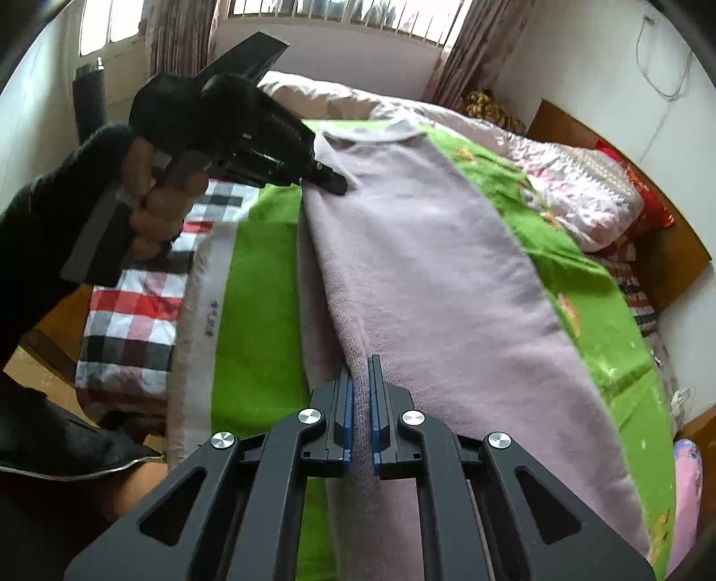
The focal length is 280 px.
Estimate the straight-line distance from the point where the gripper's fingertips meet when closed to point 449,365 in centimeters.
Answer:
5.5

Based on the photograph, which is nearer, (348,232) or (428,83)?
(348,232)

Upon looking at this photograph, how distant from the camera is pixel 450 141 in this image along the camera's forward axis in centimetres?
38.8

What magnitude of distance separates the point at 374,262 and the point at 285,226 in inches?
2.98

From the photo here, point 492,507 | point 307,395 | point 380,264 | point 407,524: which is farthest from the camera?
point 380,264

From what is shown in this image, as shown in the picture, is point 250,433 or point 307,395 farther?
point 307,395

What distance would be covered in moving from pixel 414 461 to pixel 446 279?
14.5 cm

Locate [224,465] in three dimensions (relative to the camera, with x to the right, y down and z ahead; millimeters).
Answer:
(-35, 45, 57)

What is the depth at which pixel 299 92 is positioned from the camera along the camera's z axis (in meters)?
0.536

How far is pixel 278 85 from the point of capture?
1.721 feet

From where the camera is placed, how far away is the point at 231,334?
0.146m

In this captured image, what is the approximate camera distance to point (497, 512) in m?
0.047

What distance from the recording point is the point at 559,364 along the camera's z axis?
158mm

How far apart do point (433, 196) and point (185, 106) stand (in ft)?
0.744

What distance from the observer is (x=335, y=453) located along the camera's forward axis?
0.070 meters

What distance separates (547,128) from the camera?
1.291 meters

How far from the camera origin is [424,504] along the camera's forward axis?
52 millimetres

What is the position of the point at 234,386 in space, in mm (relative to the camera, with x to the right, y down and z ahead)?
(-65, 47, 129)

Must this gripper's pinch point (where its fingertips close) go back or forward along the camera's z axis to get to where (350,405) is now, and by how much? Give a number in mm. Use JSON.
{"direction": "back", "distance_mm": 38}

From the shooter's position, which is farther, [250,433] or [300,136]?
[300,136]

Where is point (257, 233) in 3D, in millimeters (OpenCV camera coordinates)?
(-76, -46, 194)

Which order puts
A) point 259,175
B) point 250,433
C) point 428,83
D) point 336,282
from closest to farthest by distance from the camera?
point 250,433
point 336,282
point 259,175
point 428,83

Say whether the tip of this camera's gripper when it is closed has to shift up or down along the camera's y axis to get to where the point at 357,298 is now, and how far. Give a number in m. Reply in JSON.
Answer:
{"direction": "up", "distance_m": 0.035}

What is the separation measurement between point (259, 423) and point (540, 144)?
5.127 ft

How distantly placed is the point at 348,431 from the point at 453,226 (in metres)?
0.202

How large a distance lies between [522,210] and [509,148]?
40.22 inches

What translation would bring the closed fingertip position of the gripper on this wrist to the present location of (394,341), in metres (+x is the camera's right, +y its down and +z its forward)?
(0.018, -0.011, 0.025)
